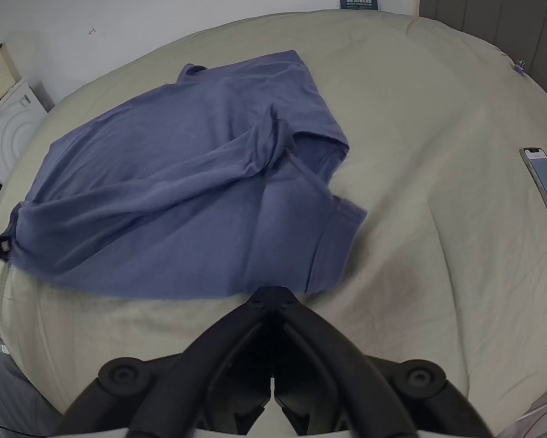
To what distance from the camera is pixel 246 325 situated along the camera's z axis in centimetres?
7.7

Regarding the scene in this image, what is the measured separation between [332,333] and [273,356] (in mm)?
41

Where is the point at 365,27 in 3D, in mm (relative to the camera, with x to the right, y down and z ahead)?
(229, -459, 348)

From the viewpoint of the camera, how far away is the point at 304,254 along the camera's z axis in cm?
13.7

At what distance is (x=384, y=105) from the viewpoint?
0.20m

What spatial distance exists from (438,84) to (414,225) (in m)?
0.24

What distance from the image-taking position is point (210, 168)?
0.566 feet

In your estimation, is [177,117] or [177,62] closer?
[177,117]

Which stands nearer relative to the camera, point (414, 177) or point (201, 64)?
point (414, 177)

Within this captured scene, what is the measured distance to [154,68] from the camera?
421 millimetres

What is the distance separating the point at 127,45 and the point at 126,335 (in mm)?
1213

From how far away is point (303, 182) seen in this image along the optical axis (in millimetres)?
154

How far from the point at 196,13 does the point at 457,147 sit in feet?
3.43

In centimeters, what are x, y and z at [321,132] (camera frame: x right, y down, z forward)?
(4.3, -7.6, 17.7)

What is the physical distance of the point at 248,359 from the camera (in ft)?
0.24

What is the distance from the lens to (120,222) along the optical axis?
0.17 metres

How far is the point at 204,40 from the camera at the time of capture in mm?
476

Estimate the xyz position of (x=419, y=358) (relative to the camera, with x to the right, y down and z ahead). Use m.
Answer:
(0.091, 0.091, 0.098)

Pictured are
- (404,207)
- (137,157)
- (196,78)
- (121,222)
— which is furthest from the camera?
(196,78)

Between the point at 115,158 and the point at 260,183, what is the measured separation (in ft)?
0.72

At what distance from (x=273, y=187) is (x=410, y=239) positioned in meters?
0.11

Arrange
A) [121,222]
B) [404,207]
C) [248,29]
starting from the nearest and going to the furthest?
1. [404,207]
2. [121,222]
3. [248,29]

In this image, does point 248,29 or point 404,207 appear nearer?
point 404,207
